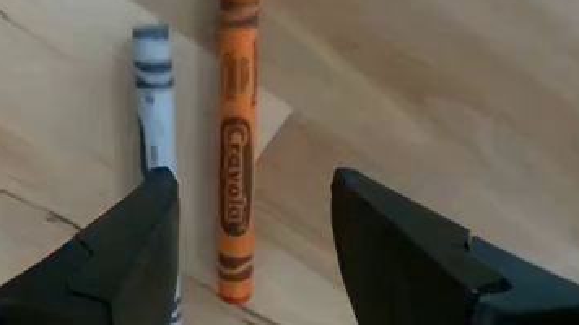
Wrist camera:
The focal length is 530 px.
left/right shift for the grey crayon located at (155,111) - 24 millimetres to the left
the grey crayon located at (155,111) distance along gripper axis - 16 millimetres
the red-orange crayon located at (238,111) distance along gripper axis - 16 millimetres
